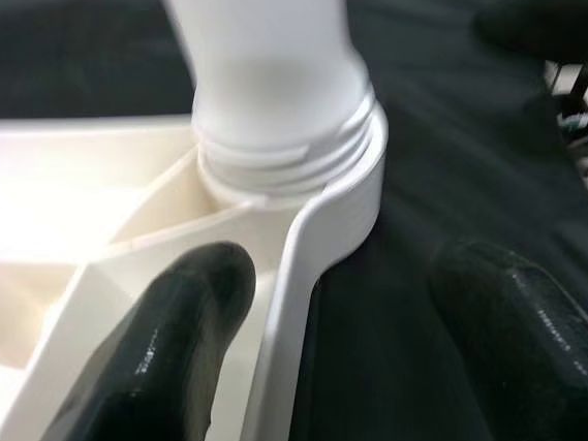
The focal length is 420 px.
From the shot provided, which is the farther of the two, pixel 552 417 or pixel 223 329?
pixel 223 329

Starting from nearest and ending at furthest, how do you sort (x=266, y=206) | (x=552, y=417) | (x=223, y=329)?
(x=552, y=417) → (x=223, y=329) → (x=266, y=206)

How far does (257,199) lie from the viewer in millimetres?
118

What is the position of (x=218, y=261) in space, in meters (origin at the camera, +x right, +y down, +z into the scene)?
(-0.016, 0.009, 0.090)

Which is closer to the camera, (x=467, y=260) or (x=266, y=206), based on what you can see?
(x=467, y=260)

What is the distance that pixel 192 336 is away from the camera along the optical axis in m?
0.064

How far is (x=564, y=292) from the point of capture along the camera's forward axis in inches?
2.70

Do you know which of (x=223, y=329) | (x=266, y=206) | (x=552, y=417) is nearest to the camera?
(x=552, y=417)

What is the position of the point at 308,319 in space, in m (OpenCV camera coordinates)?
(0.004, 0.029, 0.124)

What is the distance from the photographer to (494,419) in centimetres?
6.7

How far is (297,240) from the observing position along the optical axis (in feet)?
0.346

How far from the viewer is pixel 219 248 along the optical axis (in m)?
0.099

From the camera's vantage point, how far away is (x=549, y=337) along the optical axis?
0.197ft

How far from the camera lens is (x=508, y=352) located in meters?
0.065

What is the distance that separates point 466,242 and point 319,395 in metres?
0.053

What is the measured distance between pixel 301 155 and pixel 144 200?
0.058 meters

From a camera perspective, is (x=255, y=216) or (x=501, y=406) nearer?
(x=501, y=406)

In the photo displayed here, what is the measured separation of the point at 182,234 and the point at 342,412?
69 millimetres

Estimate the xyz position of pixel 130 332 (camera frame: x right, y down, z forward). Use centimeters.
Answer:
(-2.4, 1.6, 6.3)

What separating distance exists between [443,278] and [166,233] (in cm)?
8.2

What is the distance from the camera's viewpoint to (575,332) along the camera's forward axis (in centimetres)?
6.0

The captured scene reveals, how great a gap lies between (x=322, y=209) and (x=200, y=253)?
0.035m

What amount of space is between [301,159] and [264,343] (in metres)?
0.046
